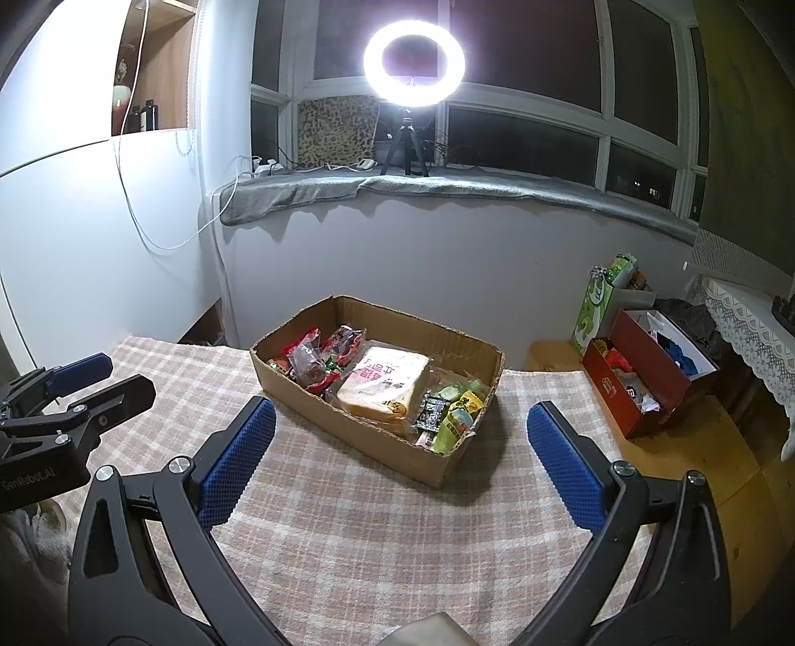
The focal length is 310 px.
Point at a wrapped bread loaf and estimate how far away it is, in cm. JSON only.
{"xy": [385, 385], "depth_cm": 31.7}
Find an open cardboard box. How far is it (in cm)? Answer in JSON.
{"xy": [318, 403], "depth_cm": 26.9}
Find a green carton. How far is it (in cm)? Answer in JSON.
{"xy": [599, 306], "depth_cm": 71.8}
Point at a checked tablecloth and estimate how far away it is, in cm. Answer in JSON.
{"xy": [348, 537], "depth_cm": 20.5}
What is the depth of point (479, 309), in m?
0.820
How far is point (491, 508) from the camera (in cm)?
23.0
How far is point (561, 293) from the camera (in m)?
0.789
